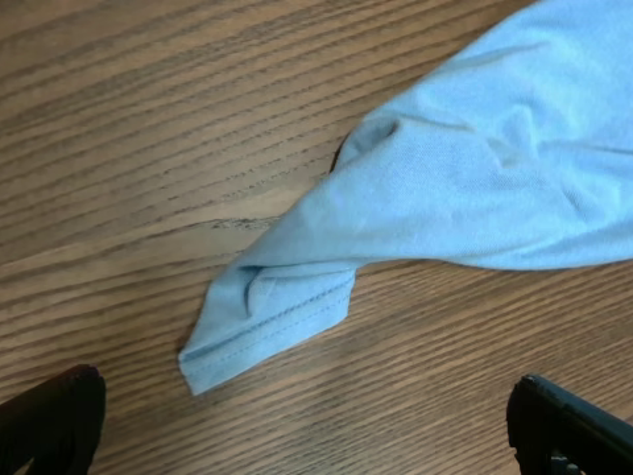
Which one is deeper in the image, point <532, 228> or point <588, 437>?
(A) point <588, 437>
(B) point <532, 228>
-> B
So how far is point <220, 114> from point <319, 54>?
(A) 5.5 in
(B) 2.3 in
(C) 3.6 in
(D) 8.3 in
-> B
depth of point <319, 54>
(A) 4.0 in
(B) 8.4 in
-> B
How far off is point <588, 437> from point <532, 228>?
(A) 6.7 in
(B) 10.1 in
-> A
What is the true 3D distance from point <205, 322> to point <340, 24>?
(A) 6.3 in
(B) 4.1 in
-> A
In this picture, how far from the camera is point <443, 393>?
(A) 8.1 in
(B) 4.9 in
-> A
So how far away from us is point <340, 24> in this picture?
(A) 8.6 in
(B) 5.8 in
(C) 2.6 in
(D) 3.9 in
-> A
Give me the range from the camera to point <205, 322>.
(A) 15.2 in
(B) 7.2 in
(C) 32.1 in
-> B
